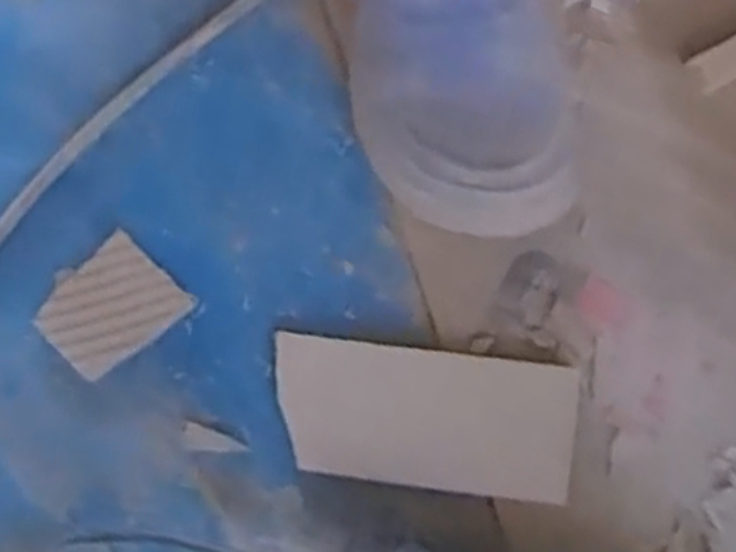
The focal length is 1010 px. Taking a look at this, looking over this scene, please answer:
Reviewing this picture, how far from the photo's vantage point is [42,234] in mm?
571

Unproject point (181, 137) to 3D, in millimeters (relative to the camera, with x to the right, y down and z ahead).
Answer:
(-107, -80, 582)

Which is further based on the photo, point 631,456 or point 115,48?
point 115,48

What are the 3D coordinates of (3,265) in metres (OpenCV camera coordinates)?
(-0.205, -0.006, 0.567)

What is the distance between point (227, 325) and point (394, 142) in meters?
0.136

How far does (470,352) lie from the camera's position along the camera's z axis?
535 millimetres

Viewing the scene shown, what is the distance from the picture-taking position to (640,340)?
1.747 ft

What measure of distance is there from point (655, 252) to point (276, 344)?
0.209 metres

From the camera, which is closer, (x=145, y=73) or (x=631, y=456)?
(x=631, y=456)

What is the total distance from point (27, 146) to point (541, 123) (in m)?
0.297

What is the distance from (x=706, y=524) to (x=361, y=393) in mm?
184

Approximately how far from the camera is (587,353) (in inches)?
21.03

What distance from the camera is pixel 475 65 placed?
500 mm

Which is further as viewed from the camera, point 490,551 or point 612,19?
point 612,19

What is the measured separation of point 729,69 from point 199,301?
1.039 feet

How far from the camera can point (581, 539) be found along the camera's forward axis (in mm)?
509

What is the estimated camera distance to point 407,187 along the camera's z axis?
1.722 feet

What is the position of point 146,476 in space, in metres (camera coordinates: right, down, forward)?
(-0.118, 0.107, 0.537)

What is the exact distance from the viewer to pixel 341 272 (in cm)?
55.9

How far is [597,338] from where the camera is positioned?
0.537m

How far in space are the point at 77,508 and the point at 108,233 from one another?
5.94 inches
